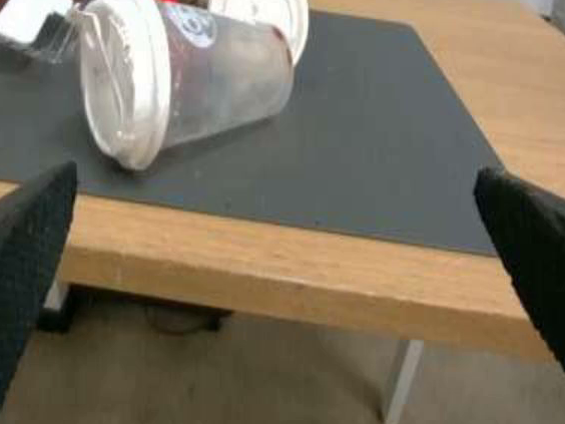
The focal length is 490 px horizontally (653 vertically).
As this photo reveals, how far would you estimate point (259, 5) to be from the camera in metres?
0.387

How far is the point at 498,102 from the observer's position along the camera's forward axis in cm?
46.7

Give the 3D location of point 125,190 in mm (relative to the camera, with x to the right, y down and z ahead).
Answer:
(-96, -9, 287)

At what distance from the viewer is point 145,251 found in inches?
9.98

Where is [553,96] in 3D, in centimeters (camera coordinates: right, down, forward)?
(26.2, -8.5, 49.5)

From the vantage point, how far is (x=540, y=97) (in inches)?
19.31

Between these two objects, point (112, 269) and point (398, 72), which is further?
point (398, 72)

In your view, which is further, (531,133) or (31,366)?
(31,366)

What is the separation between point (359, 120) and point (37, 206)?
333 mm

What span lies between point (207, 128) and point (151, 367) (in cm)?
90.4

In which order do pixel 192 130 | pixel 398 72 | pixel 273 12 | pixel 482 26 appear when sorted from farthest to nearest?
1. pixel 482 26
2. pixel 398 72
3. pixel 273 12
4. pixel 192 130

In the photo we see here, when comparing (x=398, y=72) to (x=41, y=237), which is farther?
(x=398, y=72)

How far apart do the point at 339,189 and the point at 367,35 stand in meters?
0.295

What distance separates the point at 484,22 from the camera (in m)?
0.684

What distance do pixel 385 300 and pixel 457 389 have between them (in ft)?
3.601

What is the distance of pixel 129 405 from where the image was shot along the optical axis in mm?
1051

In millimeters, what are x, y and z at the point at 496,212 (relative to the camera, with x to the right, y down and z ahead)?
(49, 0, 118)

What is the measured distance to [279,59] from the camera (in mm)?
345

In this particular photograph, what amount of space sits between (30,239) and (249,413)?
41.79 inches

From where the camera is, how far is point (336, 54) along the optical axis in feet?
1.653

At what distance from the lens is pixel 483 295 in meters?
0.268

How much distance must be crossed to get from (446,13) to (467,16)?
0.030 meters

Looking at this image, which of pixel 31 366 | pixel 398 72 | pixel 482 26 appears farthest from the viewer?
pixel 31 366
